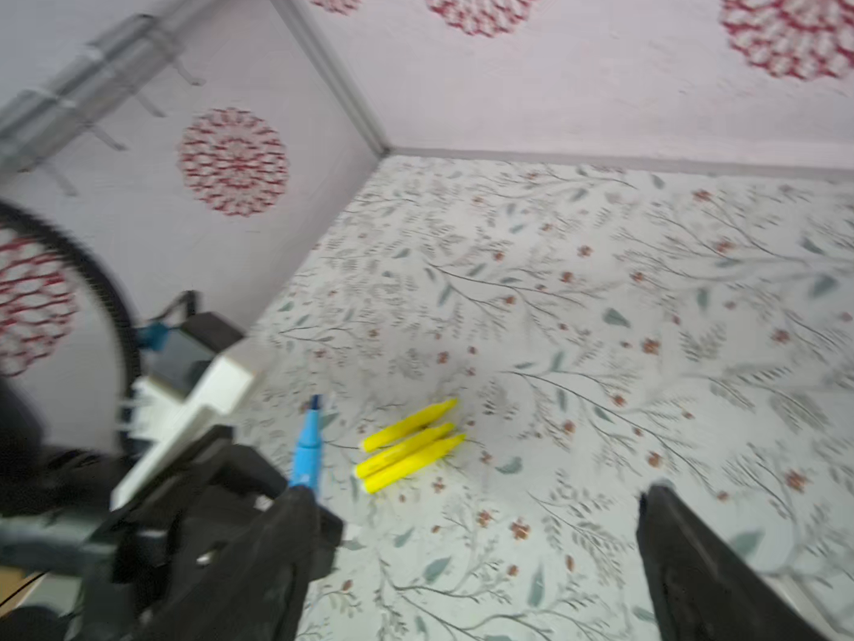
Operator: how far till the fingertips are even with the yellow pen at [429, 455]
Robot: 24.3 centimeters
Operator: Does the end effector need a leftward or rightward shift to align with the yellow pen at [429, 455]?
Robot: Left
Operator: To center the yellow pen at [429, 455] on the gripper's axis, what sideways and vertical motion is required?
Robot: 5.5 centimeters left / 25.6 centimeters down
